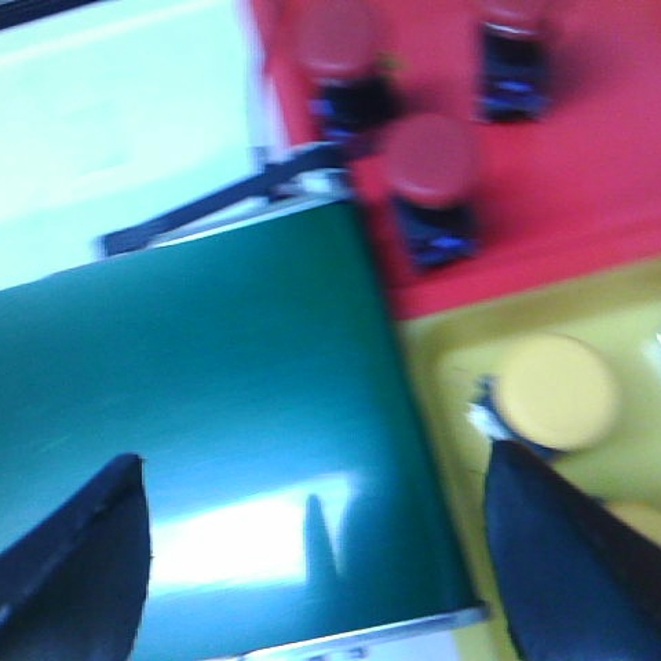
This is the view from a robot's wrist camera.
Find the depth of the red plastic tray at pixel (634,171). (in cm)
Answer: Around 32.5 cm.
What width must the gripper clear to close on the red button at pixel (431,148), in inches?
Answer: 1.3 in, roughly.
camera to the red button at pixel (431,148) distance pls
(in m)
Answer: 0.255 m or so.
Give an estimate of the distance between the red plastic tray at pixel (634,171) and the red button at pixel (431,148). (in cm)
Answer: Around 12.9 cm, point to point.
